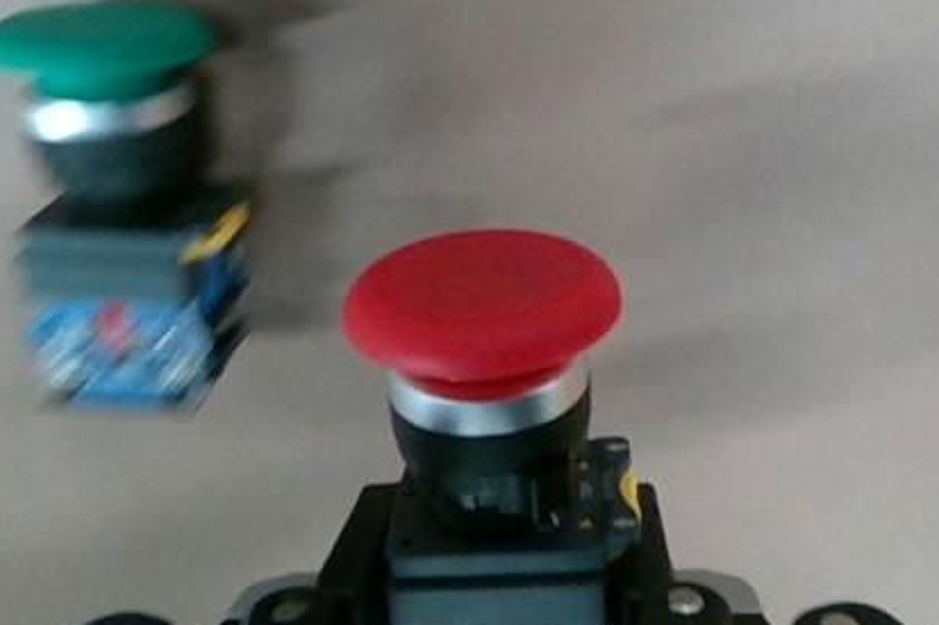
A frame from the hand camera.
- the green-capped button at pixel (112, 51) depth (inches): 6
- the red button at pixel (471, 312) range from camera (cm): 12
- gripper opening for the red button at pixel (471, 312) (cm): 4
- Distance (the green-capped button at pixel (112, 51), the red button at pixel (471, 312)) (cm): 9
